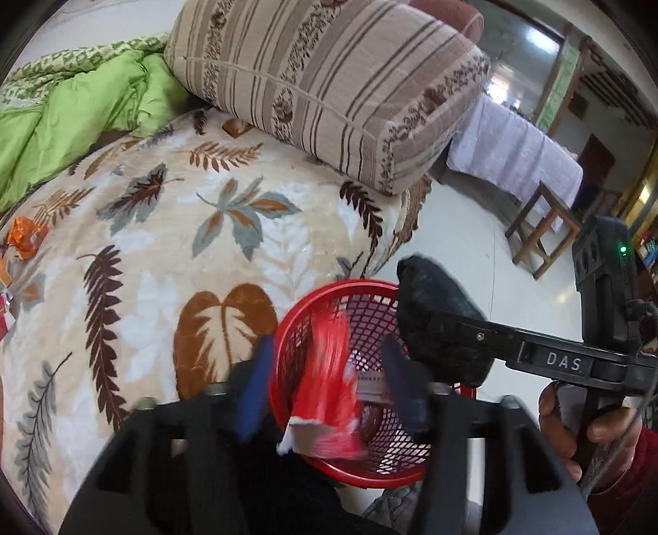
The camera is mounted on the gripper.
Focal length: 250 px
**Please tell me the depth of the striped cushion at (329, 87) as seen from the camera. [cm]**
The striped cushion at (329, 87) sits about 32.5 cm away.

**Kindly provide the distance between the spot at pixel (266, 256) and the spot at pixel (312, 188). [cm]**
The distance is about 16.3 cm.

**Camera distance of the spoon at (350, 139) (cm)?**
I can't answer that: there isn't a spoon in the photo.

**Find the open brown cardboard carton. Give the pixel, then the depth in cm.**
This photo doesn't show any open brown cardboard carton.

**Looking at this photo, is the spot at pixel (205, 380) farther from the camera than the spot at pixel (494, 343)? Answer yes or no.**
yes

